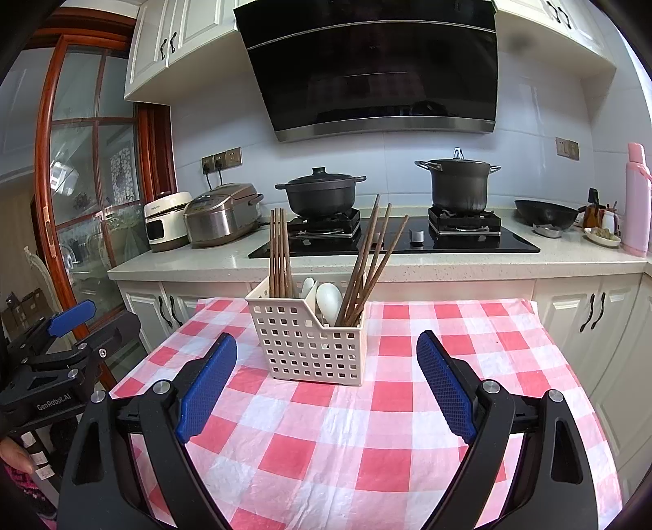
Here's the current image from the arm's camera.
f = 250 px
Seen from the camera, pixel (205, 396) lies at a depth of 7.9cm.
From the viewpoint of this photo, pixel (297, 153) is 104.2cm away.
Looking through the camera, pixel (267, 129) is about 102.2cm away.
